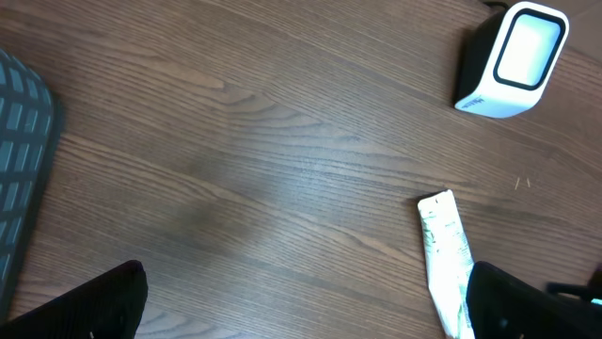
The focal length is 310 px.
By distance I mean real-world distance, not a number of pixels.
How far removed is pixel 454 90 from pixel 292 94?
233mm

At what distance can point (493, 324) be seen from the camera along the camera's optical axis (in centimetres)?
7.8

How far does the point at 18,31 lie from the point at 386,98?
1.450ft

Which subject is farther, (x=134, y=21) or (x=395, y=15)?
(x=395, y=15)

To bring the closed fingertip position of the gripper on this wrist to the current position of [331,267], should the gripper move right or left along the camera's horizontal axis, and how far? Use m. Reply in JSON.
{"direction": "right", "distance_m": 0.039}

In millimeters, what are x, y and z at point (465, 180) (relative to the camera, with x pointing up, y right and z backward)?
(-14, 231, -431)

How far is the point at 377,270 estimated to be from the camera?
406mm

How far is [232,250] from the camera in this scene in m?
0.375

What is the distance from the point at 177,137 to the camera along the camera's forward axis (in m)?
0.367

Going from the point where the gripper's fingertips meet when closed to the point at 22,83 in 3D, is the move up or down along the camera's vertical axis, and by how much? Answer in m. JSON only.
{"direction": "up", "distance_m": 0.110}

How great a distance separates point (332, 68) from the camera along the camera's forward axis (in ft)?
1.316

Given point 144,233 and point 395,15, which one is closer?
point 144,233

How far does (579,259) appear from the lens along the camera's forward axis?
461mm

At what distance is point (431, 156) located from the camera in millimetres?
422

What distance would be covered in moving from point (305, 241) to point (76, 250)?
26.6 cm

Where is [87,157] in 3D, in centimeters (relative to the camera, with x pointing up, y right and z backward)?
(1.5, -24.7, -35.0)

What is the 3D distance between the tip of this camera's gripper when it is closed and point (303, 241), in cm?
30.1

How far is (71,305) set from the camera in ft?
0.222

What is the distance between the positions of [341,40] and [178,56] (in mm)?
209

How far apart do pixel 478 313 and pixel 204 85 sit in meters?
0.364

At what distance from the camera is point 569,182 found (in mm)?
461

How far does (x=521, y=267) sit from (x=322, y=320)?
12.00 inches

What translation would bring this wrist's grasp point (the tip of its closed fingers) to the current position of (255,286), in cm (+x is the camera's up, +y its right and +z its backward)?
(-11.0, -5.7, -28.4)

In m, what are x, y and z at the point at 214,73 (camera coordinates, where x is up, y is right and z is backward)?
(0.119, -0.107, -0.376)

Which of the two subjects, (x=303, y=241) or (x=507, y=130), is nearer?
(x=303, y=241)
